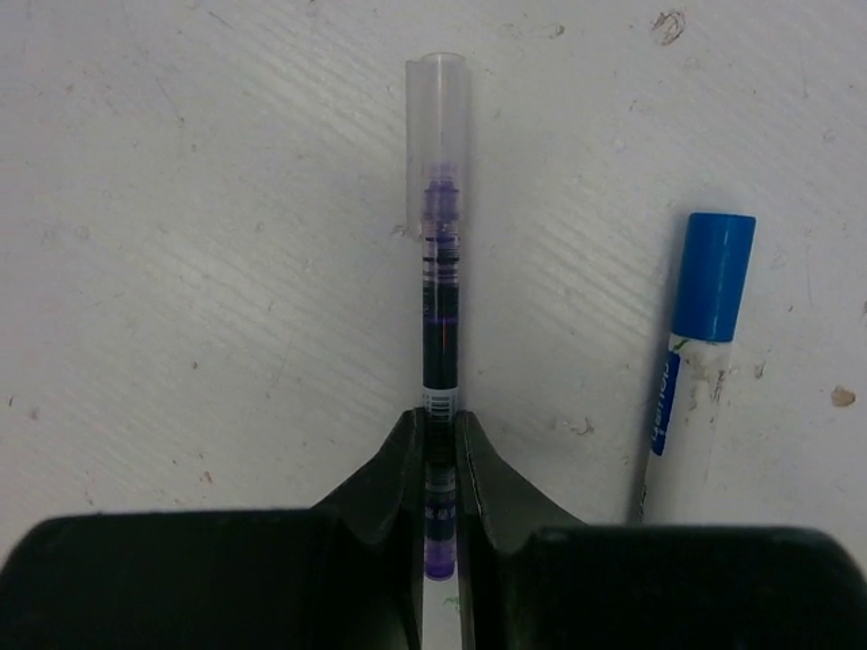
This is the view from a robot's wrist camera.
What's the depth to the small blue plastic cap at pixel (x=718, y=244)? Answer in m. That's 0.13 metres.
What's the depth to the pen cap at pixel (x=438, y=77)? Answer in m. That's 0.13 metres.
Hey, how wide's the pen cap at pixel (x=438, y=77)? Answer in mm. 15 millimetres wide.
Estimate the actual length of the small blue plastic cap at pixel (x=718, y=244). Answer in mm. It comes to about 30 millimetres.
